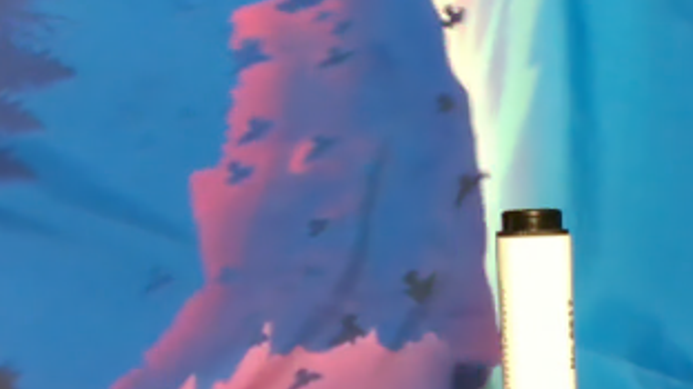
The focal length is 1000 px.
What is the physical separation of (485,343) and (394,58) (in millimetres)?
130

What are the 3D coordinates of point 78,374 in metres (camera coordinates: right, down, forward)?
(-0.099, 0.067, 0.377)

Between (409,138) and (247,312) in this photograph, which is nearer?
(247,312)

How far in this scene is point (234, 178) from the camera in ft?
1.35

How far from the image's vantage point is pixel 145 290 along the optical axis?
1.281ft

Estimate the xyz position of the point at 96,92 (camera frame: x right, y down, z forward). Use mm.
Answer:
(-101, -41, 411)

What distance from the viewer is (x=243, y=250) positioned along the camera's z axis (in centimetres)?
40.3

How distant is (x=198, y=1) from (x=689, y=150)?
0.23 meters

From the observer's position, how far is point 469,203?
1.405 ft

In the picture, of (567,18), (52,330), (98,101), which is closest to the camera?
(52,330)

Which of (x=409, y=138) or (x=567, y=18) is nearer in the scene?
(x=409, y=138)

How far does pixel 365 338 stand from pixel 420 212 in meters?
0.06

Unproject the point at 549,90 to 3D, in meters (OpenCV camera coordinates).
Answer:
(0.092, -0.047, 0.450)

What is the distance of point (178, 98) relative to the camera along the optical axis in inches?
16.41

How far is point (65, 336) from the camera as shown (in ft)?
1.25

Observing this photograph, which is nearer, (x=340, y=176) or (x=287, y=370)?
(x=287, y=370)

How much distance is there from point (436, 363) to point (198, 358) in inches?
3.74

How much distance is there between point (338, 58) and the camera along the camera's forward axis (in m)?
0.44

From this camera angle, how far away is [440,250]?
41.9 centimetres

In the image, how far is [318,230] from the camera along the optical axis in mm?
411

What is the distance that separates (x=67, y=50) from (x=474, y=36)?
6.90 inches

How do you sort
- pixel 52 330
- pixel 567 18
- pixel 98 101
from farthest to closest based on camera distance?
pixel 567 18 → pixel 98 101 → pixel 52 330

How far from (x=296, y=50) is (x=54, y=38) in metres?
0.10
